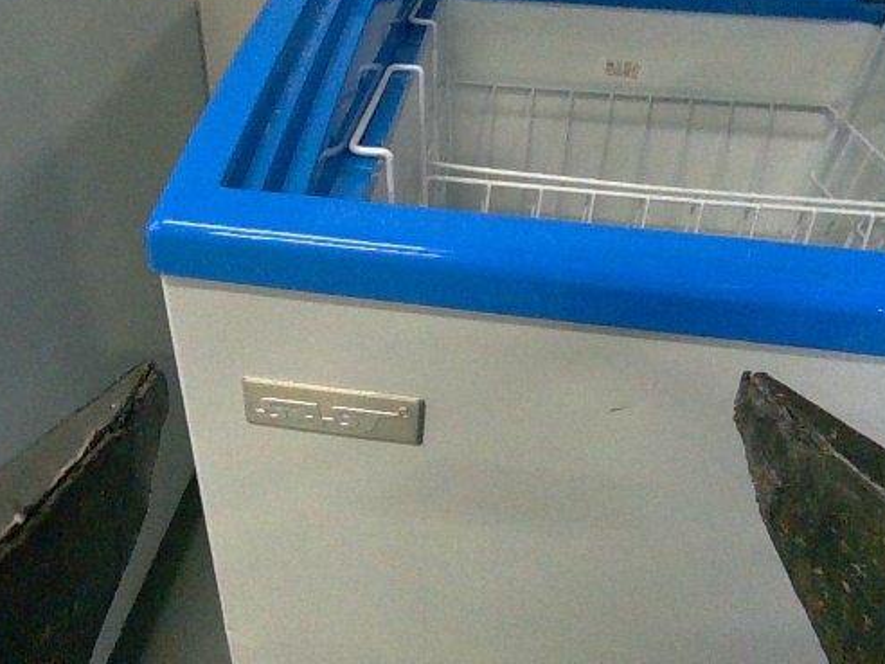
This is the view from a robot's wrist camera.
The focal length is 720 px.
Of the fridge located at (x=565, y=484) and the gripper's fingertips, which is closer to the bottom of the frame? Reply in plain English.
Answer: The fridge located at (x=565, y=484) is nearer the bottom of the frame than the gripper's fingertips.
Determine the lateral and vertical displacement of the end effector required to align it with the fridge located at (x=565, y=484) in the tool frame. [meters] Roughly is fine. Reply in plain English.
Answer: In gripper coordinates, pointing the fingers straight at the fridge located at (x=565, y=484) calls for a shift of 0.06 m to the right and 0.16 m down.
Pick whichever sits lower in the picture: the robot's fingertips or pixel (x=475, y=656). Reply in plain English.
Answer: Pixel (x=475, y=656) is lower in the picture.
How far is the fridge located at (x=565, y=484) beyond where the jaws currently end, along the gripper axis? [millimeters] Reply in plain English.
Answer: Moving straight along its axis, the tool tip reaches the level of the fridge located at (x=565, y=484) after 120 mm.
